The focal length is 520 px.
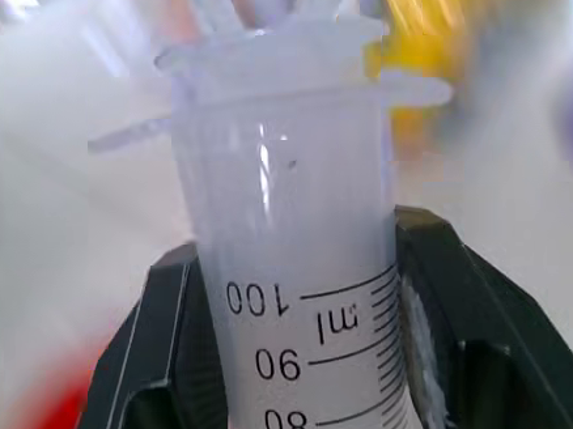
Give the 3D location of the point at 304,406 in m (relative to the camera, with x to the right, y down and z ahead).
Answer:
(0.003, 0.030, 0.081)

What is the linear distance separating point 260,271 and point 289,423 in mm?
26

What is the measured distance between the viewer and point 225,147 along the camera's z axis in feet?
0.241

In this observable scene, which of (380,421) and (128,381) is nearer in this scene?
(128,381)

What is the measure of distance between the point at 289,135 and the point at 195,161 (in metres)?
0.015

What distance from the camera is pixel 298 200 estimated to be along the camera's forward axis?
0.073 metres

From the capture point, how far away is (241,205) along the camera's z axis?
0.244 ft

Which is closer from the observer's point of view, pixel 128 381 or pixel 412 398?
pixel 128 381

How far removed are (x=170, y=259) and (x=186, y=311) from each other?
0.54 inches

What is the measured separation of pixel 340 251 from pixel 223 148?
0.074 ft

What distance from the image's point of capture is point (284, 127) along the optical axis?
7.2cm

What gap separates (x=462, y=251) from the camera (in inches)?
2.97

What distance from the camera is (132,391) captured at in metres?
0.060

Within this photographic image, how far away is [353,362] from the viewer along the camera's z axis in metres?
0.080

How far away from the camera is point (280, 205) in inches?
2.89

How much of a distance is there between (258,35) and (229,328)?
0.144 feet

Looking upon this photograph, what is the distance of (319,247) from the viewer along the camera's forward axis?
7.5 centimetres

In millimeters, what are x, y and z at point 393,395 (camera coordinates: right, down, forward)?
(18, 30, 86)

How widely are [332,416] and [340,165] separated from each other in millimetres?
40

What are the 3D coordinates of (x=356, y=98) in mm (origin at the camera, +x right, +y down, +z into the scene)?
(10, -16, 74)
